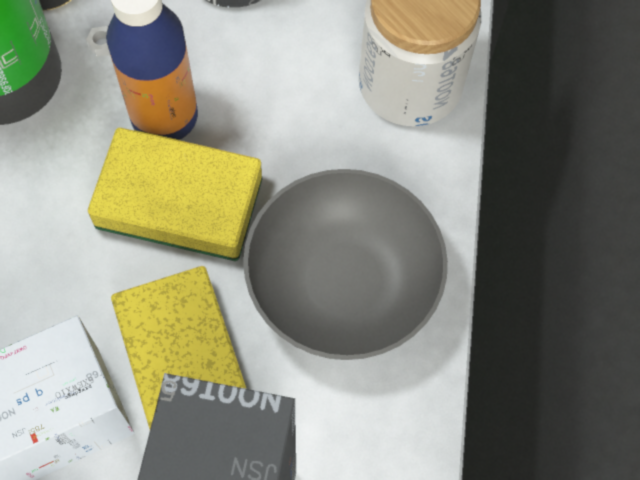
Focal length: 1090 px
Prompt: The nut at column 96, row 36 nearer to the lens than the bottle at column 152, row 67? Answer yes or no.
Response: no

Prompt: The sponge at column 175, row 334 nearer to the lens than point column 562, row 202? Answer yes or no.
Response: yes

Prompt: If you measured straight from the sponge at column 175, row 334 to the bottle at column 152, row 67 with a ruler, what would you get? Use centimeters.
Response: 17.3

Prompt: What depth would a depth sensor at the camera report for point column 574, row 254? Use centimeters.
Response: 77.9

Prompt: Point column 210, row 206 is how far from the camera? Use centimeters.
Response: 74.0

